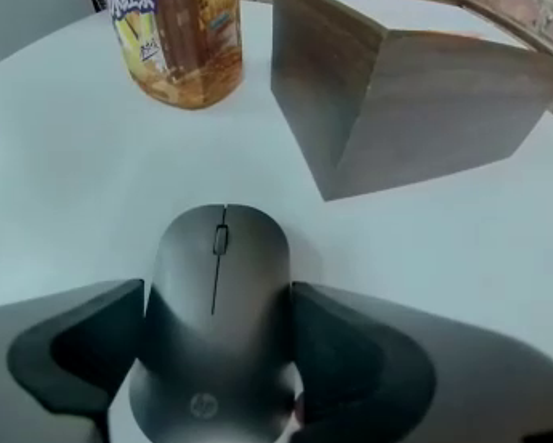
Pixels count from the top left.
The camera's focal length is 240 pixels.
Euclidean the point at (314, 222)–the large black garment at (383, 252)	Large black garment not found
measured distance the point at (257, 379) to the brown wooden box at (417, 90)	5.0 inches
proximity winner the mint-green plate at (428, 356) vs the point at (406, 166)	Not in this picture
estimated depth of the point at (55, 289)	4.2 inches
measured distance the dark grey computer mouse at (213, 315) to the point at (351, 286)	3.0 inches
camera-to-point at (185, 379) distance	3.0 inches
